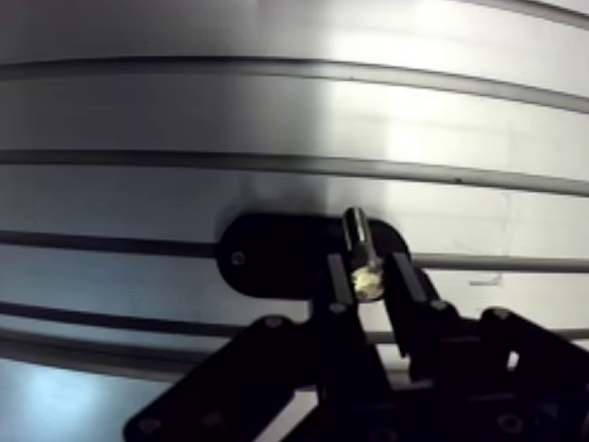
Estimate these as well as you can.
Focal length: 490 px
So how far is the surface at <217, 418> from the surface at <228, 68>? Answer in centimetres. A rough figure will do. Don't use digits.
nineteen centimetres

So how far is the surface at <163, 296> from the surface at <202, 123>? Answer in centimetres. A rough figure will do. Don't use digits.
ten centimetres

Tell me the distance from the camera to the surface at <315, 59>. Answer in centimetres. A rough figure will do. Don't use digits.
twenty-four centimetres

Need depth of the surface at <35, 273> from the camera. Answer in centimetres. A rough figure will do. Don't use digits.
twenty-seven centimetres

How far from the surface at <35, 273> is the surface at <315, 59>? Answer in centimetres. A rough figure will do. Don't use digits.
twenty-one centimetres

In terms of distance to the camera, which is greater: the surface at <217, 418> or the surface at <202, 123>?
the surface at <202, 123>

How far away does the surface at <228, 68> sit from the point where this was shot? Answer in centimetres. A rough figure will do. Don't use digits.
twenty-four centimetres

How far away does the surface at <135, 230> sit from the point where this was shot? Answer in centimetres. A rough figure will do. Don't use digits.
twenty-six centimetres

